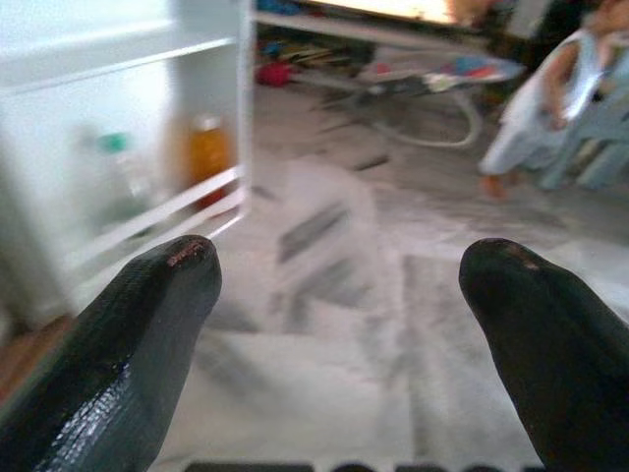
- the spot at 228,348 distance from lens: 891 mm.
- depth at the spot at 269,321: 953 mm.
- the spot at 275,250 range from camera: 1123 mm.
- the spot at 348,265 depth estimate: 1122 mm.
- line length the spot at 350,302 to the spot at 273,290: 198 mm.
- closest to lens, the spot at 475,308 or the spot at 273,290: The spot at 475,308.
